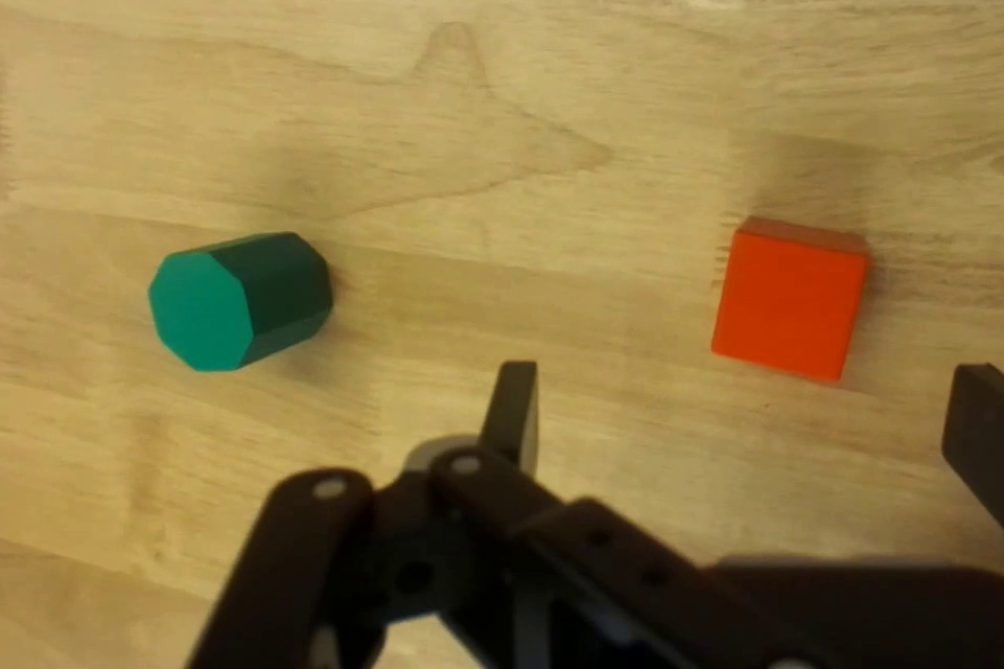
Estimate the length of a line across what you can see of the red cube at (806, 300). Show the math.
Real size ≈ 3.2 cm
Opposite edges: (724, 279), (857, 313)
Size in pixels = √((857 - 724)² + (313 - 279)²) = 137 px
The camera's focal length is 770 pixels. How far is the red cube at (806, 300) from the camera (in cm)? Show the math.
Depth = focal length · real size / size in pixels = 770 · 3.2 / 137 = 18.0 cm
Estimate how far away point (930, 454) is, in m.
0.21
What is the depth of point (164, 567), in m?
0.32
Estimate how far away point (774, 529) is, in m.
0.23
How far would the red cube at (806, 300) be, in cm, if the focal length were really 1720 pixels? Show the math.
Depth = focal length · real size / size in pixels = 1720 · 3.2 / 137 = 40.2 cm
